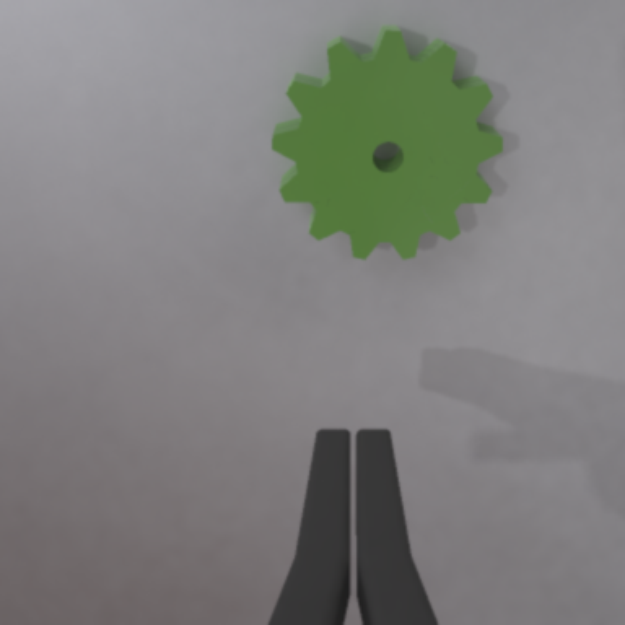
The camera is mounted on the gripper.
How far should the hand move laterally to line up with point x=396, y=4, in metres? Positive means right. 0.01
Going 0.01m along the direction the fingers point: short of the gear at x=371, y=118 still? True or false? True
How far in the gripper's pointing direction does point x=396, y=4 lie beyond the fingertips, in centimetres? 4
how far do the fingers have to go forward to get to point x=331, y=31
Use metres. 0.04
